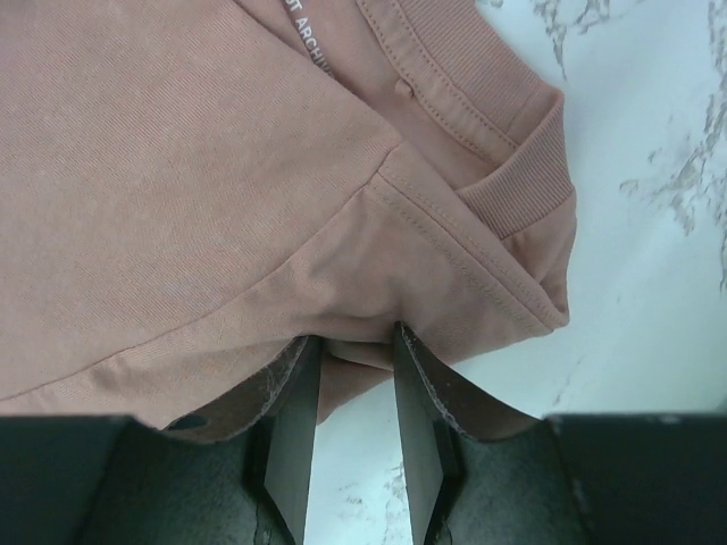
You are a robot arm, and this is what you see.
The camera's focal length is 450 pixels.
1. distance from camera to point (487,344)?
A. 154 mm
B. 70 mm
A
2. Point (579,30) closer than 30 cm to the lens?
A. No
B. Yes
B
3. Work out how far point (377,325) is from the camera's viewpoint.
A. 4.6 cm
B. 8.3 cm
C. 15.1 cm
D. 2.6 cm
C
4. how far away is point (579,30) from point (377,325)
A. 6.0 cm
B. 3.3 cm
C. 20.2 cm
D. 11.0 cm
D
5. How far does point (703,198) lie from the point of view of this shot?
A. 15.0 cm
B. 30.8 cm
A
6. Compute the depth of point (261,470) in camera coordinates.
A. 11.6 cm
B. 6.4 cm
B
